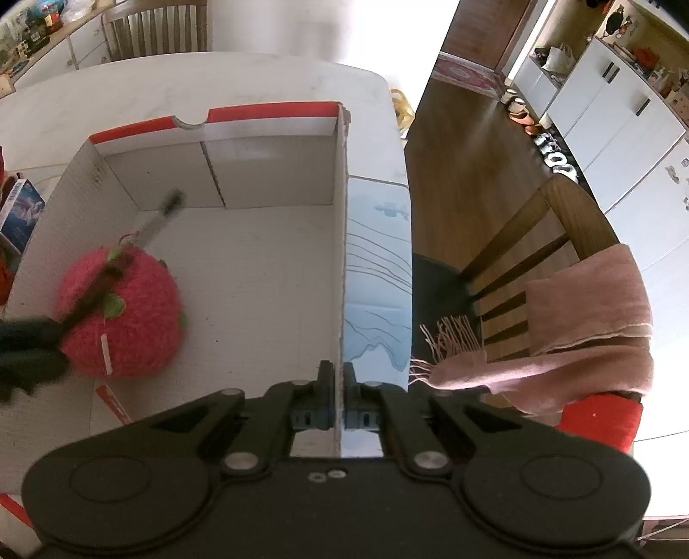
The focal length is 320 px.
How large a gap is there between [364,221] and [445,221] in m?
1.09

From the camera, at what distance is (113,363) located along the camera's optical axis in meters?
0.15

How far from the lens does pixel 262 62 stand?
1.333ft

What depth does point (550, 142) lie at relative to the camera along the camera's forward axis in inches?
64.51

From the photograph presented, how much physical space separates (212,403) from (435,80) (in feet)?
8.17

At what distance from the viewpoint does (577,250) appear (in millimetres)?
387

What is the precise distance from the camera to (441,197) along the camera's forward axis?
52.58 inches

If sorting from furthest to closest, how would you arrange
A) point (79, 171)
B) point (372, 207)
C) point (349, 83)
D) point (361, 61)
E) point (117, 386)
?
point (361, 61), point (349, 83), point (372, 207), point (117, 386), point (79, 171)

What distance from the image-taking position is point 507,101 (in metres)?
1.86

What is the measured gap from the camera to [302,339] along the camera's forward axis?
0.777ft

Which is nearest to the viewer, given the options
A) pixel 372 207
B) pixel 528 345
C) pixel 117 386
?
pixel 117 386

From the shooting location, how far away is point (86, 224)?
0.18m

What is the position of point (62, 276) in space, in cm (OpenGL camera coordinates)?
(-18.7, 1.2, -15.8)

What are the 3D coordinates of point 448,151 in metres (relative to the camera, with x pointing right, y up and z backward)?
(0.590, 0.754, -1.496)

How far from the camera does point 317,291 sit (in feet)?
0.83

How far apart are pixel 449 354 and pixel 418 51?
108.7cm

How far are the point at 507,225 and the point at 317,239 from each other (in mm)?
433

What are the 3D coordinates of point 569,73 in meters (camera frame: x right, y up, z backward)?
(1.604, 1.518, -1.348)

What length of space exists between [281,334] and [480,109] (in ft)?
7.50

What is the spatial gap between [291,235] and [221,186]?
0.07 metres

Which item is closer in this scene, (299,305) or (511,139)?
(299,305)

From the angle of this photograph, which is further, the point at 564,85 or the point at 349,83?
the point at 564,85

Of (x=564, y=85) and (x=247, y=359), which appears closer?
(x=247, y=359)
